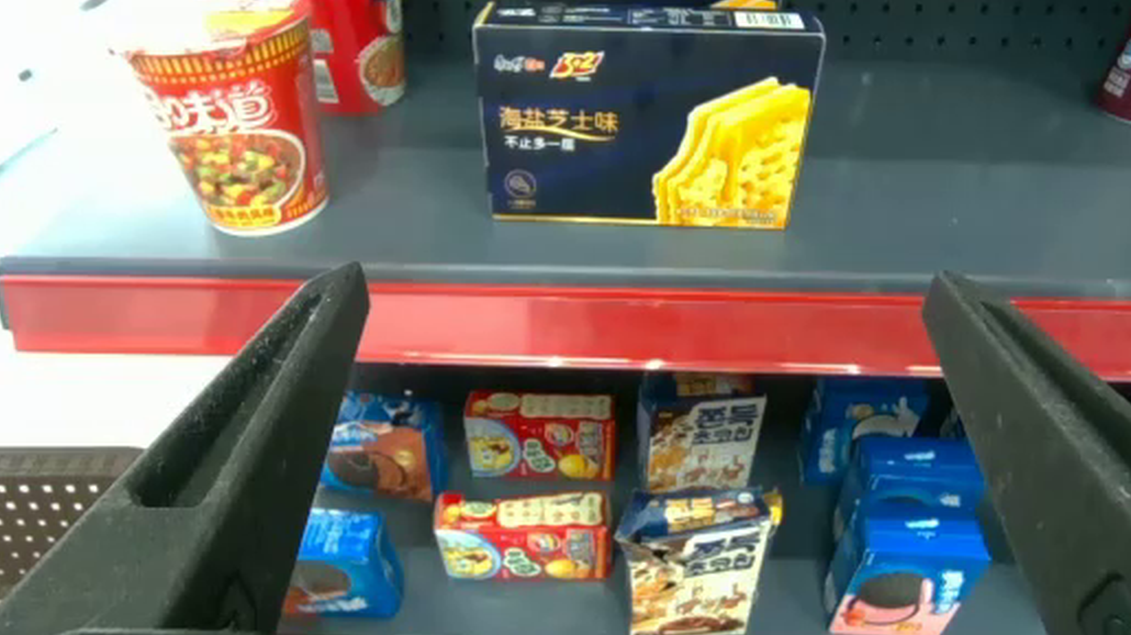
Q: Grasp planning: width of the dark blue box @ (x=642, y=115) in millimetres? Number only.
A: 102
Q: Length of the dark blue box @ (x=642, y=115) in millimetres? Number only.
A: 153
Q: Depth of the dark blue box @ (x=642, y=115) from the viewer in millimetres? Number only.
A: 346
